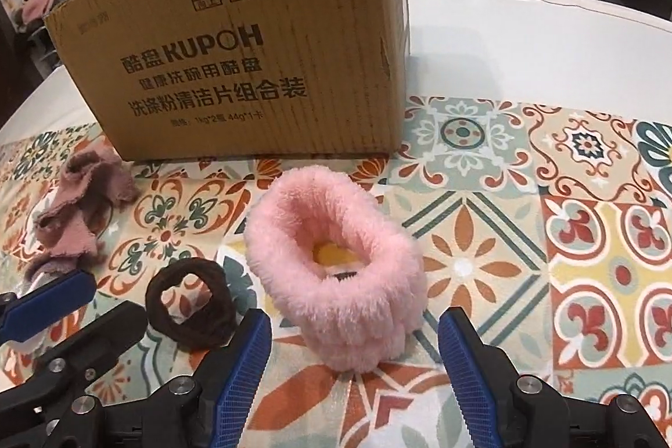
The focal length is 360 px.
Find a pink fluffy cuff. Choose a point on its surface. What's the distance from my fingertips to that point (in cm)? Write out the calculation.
Where the fingertips would meet: at (356, 319), depth ≈ 12.9 cm
Pink fluffy cuff: at (356, 322), depth ≈ 11.5 cm
Ahead = object depth − fingertip depth = 11.5 − 12.9 = -1.4 cm
Right of the fingertips ≈ 0.0 cm
Down from the fingertips ≈ -0.3 cm
Straight-line distance = √(ahead² + right² + down²) = √((-1.4)² + 0.0² + (-0.3)²) = 1.4 cm
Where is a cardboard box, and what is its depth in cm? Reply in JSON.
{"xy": [259, 33], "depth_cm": 15.5}
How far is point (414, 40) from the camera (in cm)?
31.3
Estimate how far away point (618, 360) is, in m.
0.125
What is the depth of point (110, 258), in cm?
20.8
